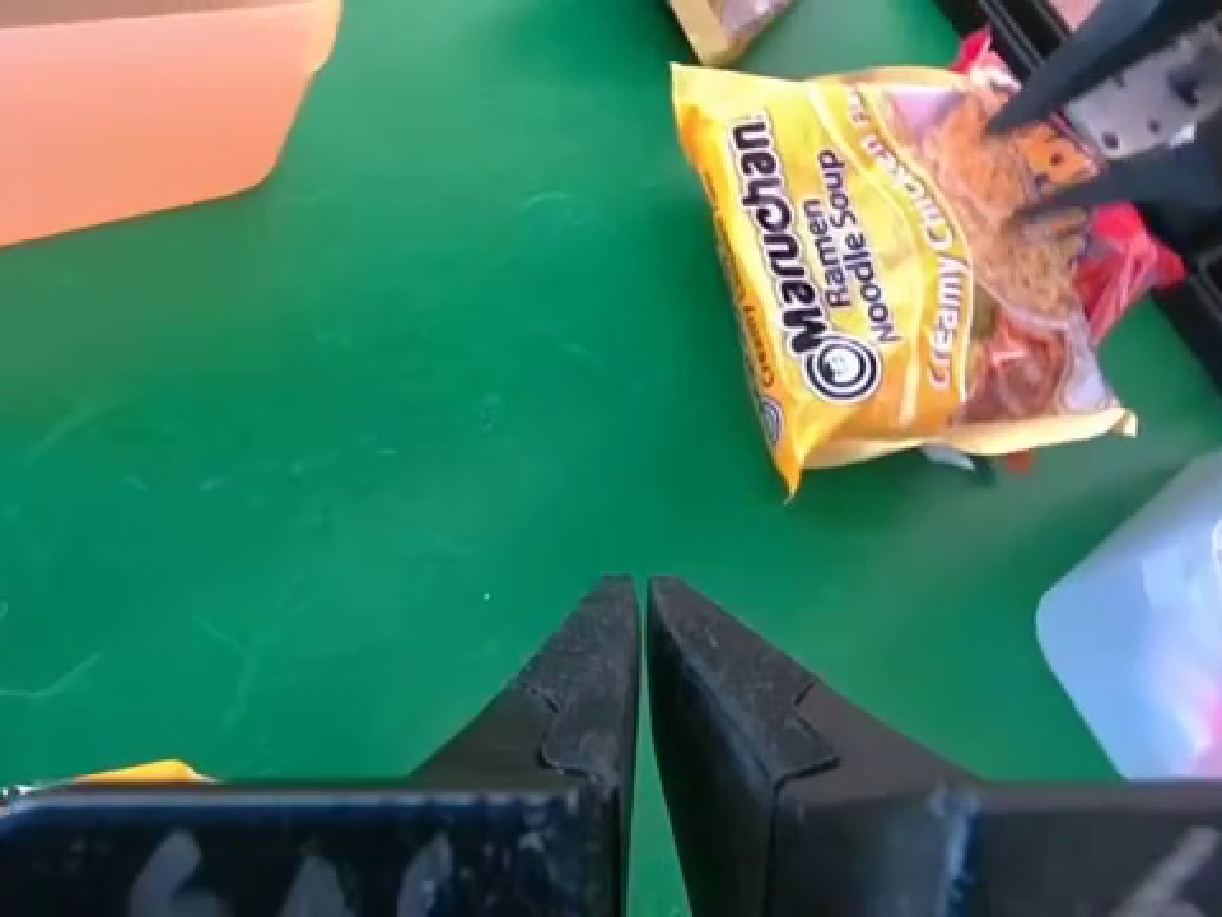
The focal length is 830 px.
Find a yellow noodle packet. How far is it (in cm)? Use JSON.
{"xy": [912, 314], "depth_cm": 24.8}
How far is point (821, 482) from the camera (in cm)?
26.5
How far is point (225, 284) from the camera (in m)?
0.210
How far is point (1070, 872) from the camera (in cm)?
3.6
